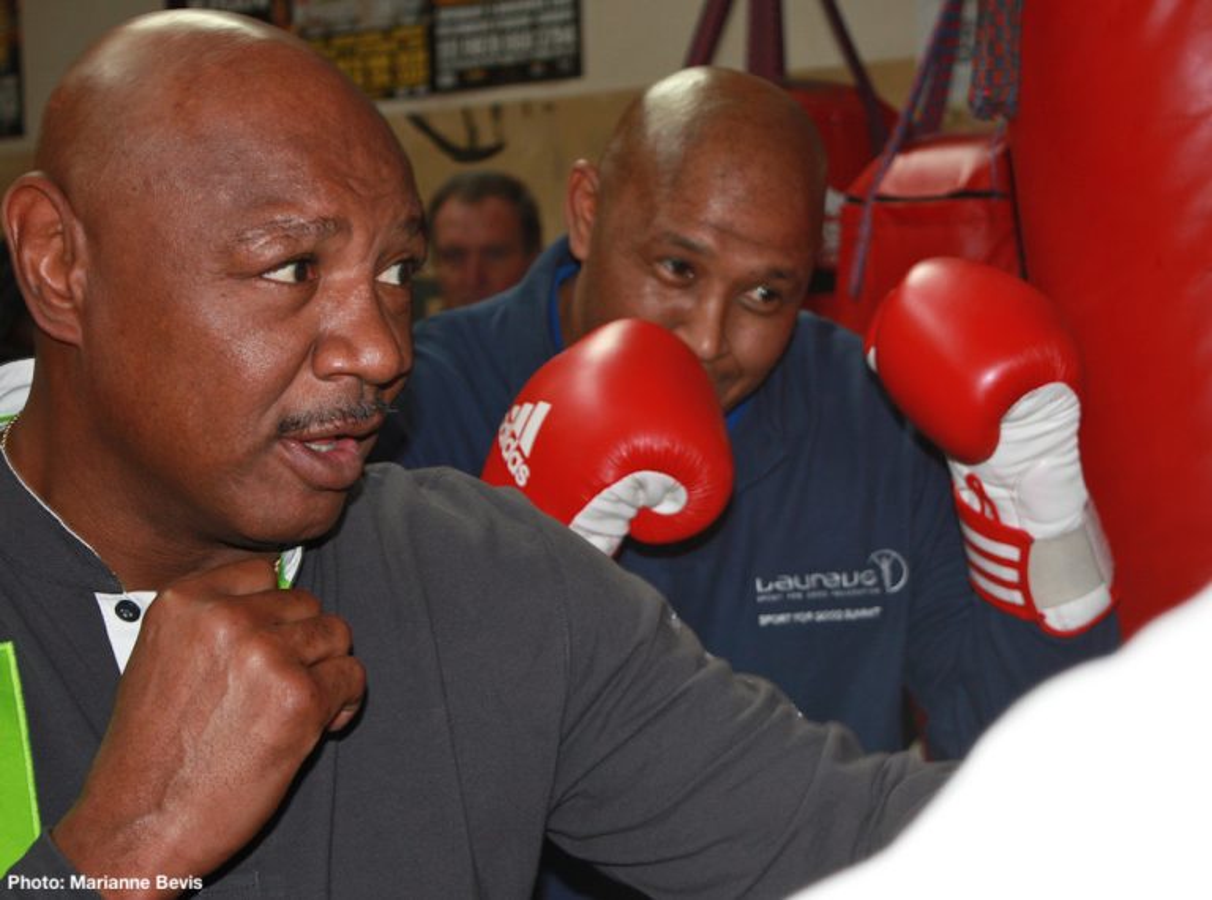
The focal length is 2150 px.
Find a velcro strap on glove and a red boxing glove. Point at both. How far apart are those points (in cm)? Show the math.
Velcro strap on glove: pixel (1037, 567), depth ≈ 149.2 cm
Red boxing glove: pixel (999, 433), depth ≈ 146.5 cm
Difference in the image plane ≈ 9.8 cm
Depth difference = 149.2 - 146.5 = 2.7 cm
Total distance = √(difference in the image plane² + depth difference²) = √(9.8² + 2.7²) = 10.2 cm
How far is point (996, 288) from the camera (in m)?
1.46
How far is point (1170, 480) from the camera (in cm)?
134.5
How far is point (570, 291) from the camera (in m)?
1.75
